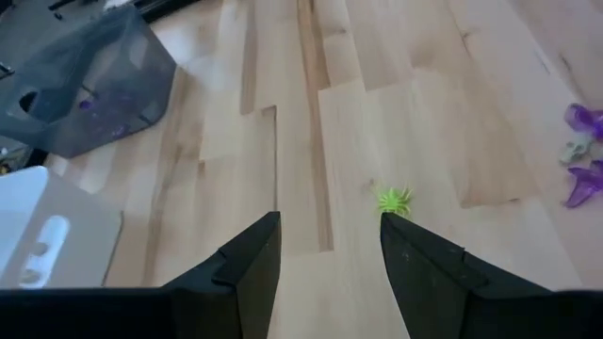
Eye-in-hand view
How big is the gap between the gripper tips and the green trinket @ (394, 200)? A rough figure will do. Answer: 5 in.
